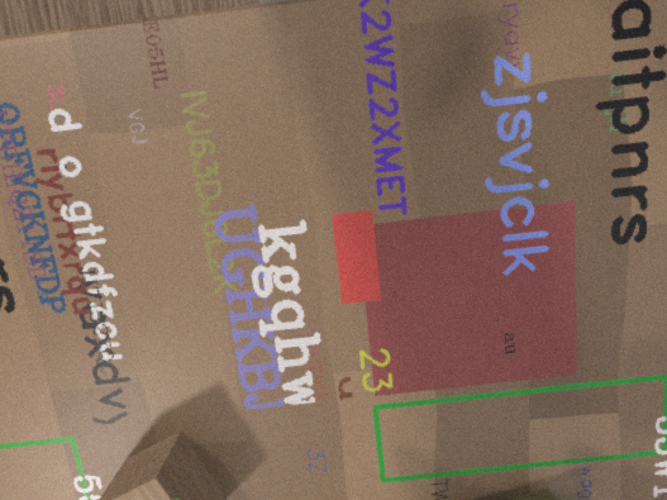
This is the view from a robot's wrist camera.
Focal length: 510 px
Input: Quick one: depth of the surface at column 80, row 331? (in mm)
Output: 254 mm
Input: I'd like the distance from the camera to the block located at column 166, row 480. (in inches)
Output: 9.1 in
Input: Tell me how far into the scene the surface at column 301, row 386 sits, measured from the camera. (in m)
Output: 0.261 m
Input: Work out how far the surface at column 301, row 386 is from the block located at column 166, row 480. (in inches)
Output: 3.0 in
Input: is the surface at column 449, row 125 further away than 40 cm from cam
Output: no
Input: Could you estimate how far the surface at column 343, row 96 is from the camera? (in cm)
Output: 23.5 cm
